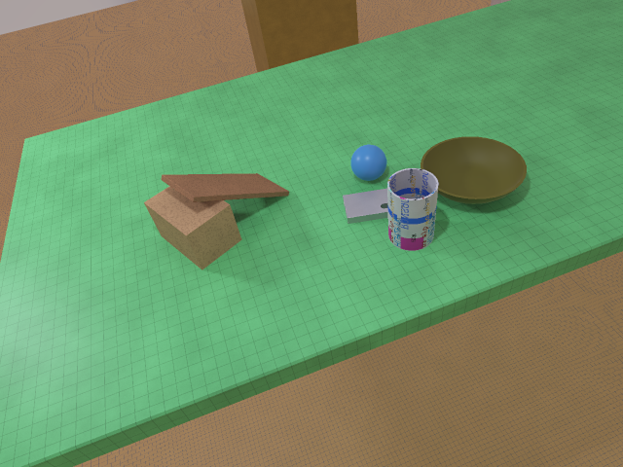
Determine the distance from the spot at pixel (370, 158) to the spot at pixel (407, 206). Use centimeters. 12.1
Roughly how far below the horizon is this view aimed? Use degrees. 45
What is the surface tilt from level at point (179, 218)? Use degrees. 0
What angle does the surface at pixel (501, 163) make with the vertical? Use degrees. 45
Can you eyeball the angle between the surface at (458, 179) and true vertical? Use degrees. 90
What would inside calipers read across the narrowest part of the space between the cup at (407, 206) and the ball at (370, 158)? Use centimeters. 6.6
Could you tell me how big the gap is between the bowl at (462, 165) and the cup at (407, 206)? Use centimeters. 2.4
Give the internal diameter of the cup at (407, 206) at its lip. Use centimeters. 4.5
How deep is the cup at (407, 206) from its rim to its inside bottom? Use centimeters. 6.8
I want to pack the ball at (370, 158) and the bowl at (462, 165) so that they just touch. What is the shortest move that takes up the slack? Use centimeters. 4.1
